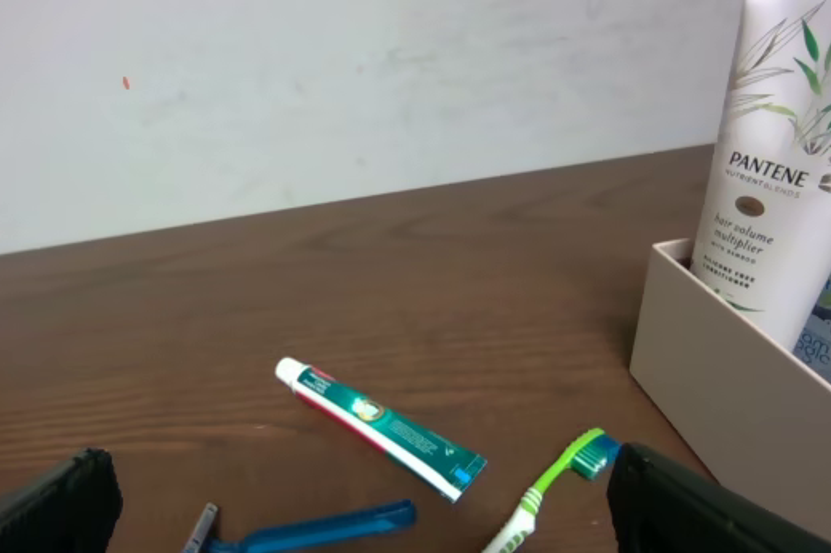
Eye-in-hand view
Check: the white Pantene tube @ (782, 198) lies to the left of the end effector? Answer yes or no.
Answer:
No.
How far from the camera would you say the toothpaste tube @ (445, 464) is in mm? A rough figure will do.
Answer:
275mm.
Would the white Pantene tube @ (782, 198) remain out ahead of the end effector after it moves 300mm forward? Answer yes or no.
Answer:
No.
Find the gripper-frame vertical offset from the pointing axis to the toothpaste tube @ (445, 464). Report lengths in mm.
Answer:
132mm down.
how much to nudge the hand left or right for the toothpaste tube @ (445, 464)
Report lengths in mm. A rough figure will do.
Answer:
51mm to the right.
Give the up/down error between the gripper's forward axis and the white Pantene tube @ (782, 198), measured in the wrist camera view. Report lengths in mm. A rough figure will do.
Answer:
13mm up.
